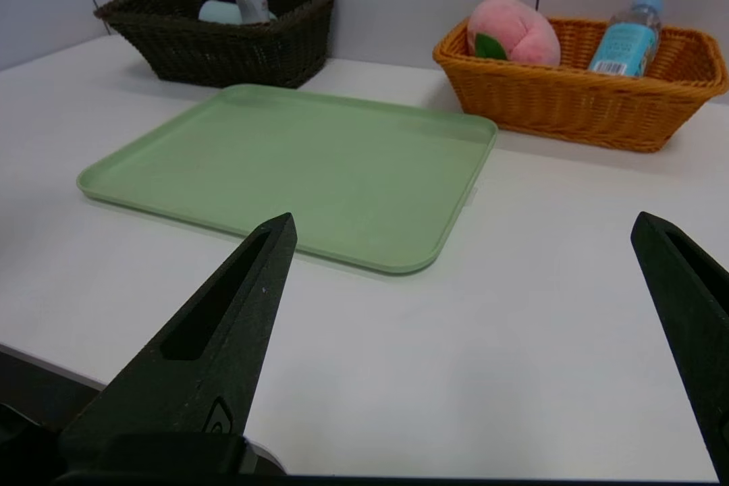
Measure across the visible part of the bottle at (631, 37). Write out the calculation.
Real size ≈ 5.7 cm
Edge pixels: (608, 27), (657, 49)
Size in pixels = √((657 - 608)² + (49 - 27)²) = 54 px
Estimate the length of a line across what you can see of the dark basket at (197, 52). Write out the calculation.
Real size ≈ 26.3 cm
Edge pixels: (131, 43), (327, 43)
Size in pixels = 327 - 131 = 196 px
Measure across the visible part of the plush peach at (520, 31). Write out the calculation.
Real size ≈ 10.1 cm
Edge pixels: (468, 25), (556, 36)
Size in pixels = √((556 - 468)² + (36 - 25)²) = 89 px
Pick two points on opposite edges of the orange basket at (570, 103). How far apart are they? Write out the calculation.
Real size ≈ 26.2 cm
Edge pixels: (444, 72), (719, 94)
Size in pixels = √((719 - 444)² + (94 - 72)²) = 276 px
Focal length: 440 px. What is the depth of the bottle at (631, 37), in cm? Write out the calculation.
Distance from the camera = focal length × real size / size in pixels = 440 × 5.7 / 54 = 46.4 cm
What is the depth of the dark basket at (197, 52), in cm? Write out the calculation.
Distance from the camera = focal length × real size / size in pixels = 440 × 26.3 / 196 = 59.0 cm
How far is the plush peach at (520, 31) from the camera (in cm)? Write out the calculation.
Distance from the camera = focal length × real size / size in pixels = 440 × 10.1 / 89 = 49.9 cm
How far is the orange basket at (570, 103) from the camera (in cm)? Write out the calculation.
Distance from the camera = focal length × real size / size in pixels = 440 × 26.2 / 276 = 41.8 cm
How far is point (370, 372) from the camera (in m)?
0.277
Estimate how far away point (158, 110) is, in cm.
56.6
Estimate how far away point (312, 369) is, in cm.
27.9
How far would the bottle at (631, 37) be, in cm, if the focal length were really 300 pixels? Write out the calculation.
Distance from the camera = focal length × real size / size in pixels = 300 × 5.7 / 54 = 31.7 cm
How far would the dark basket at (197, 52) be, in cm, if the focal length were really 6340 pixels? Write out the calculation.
Distance from the camera = focal length × real size / size in pixels = 6340 × 26.3 / 196 = 850.7 cm
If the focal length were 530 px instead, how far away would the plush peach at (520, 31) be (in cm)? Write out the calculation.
Distance from the camera = focal length × real size / size in pixels = 530 × 10.1 / 89 = 60.1 cm
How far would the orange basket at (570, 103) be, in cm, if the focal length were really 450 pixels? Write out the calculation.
Distance from the camera = focal length × real size / size in pixels = 450 × 26.2 / 276 = 42.7 cm
